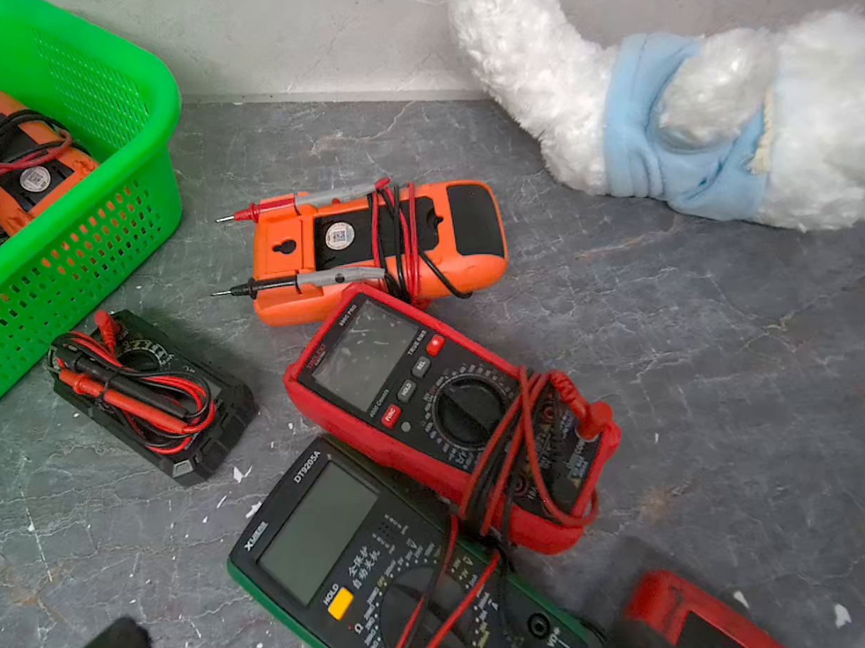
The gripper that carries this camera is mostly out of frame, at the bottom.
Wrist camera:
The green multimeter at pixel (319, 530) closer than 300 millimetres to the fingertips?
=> yes
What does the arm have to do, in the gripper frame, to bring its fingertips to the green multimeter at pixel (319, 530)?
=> Move the gripper 36 millimetres left, 94 millimetres down and 124 millimetres forward.
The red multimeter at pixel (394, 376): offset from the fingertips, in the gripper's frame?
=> Measured from the fingertips in the tool frame, the red multimeter at pixel (394, 376) lies 2 millimetres right, 33 millimetres down and 169 millimetres forward.
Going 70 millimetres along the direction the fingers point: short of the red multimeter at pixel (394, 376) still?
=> yes
